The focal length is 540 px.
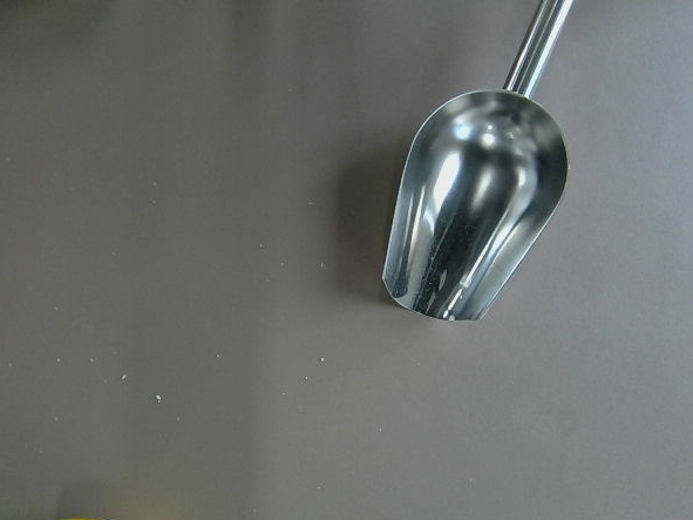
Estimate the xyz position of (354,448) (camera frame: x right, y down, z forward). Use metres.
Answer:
(0.005, 0.127, 0.366)

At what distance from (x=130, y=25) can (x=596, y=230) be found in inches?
13.50

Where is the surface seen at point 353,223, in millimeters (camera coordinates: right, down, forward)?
(5, -25, 366)

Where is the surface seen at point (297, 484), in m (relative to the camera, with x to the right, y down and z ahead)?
(-0.033, 0.151, 0.365)

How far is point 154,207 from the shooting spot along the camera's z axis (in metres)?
0.362

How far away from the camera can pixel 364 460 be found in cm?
36.6

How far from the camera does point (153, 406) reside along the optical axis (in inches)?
14.27

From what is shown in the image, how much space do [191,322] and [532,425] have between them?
0.241 metres

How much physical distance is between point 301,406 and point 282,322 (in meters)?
0.059

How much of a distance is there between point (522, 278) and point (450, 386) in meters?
0.088

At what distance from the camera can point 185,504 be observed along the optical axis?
36.3 centimetres

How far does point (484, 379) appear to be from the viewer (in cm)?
36.8

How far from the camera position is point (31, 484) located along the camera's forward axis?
1.182ft

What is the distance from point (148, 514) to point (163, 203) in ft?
0.688

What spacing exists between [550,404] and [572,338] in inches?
1.85

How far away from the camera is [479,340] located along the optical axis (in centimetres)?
36.8

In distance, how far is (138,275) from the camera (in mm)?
362

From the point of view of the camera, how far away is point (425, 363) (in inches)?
14.45
